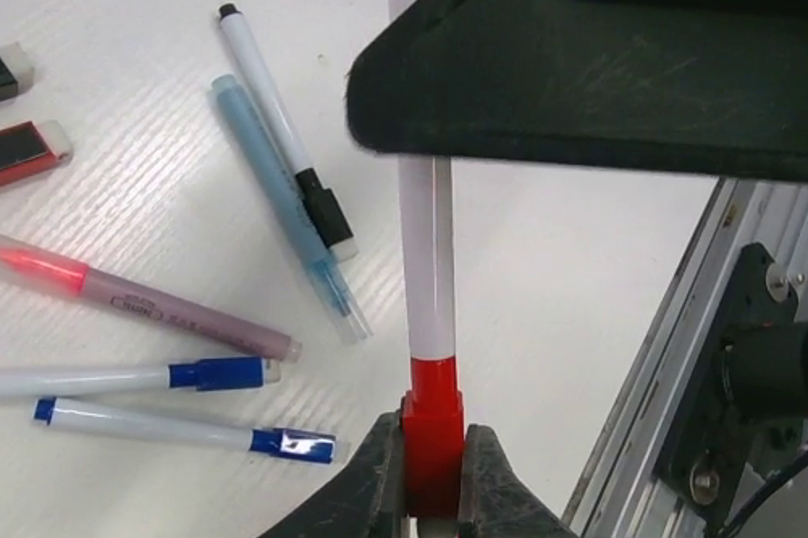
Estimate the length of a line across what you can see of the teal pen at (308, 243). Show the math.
Physical size ≈ 11.9 cm
Opposite edges: (220, 76), (358, 338)
Size in the image = √((358 − 220)² + (338 − 76)²) = 296 px
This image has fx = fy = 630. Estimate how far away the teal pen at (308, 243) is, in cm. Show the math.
Depth = focal length × physical size ÷ size in the image = 630 × 11.9 ÷ 296 = 25.3 cm
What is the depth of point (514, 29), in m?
0.09
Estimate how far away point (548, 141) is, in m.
0.09
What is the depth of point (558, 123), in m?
0.09
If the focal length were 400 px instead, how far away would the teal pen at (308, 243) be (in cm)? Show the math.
Depth = focal length × physical size ÷ size in the image = 400 × 11.9 ÷ 296 = 16.1 cm
